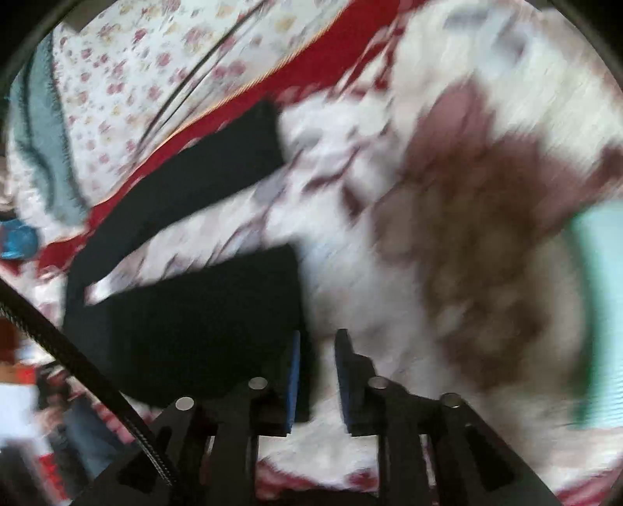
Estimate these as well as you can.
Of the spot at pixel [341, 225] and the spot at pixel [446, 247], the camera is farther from the spot at pixel [341, 225].
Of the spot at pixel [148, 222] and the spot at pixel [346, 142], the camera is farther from the spot at pixel [148, 222].
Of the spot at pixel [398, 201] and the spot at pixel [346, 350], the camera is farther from the spot at pixel [398, 201].
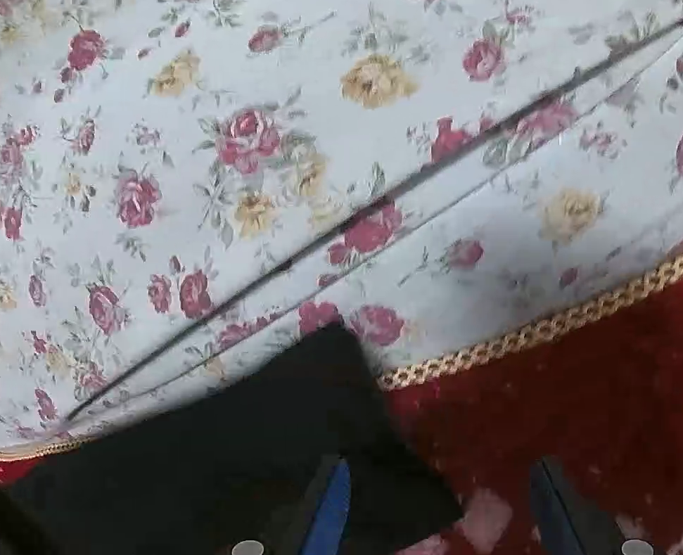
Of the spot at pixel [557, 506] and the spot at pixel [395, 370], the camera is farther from the spot at pixel [395, 370].
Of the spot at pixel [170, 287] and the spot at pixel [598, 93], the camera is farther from the spot at pixel [170, 287].
